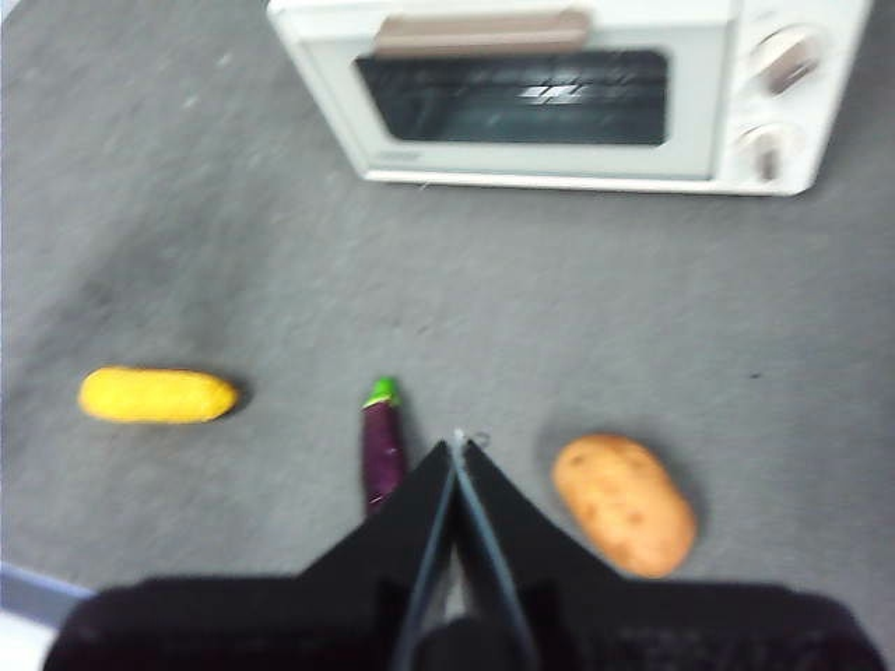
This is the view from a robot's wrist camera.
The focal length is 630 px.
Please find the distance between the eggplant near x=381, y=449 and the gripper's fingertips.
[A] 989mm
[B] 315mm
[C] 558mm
B
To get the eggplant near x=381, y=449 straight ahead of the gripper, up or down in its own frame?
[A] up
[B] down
B
